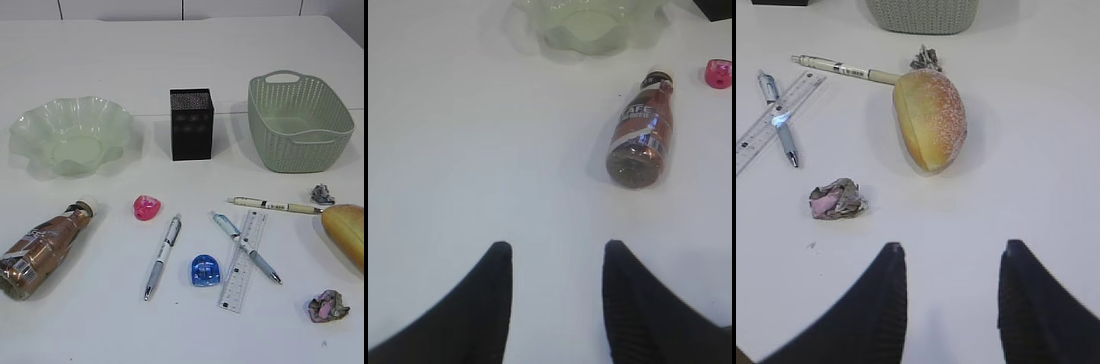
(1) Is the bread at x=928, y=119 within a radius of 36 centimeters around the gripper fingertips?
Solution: Yes
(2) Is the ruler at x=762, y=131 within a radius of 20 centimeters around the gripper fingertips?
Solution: No
